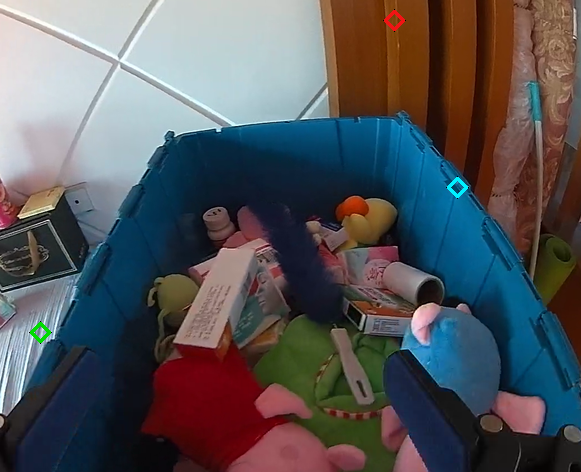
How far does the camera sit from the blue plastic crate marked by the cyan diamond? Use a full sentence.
Seen from the camera, the blue plastic crate marked by the cyan diamond lies at a depth of 0.358 m.
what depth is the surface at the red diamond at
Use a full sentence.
The surface at the red diamond sits 0.559 m from the camera.
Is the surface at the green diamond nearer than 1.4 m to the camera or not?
yes
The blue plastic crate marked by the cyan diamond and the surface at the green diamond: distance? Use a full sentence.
The blue plastic crate marked by the cyan diamond and the surface at the green diamond sit about 0.807 m from each other.
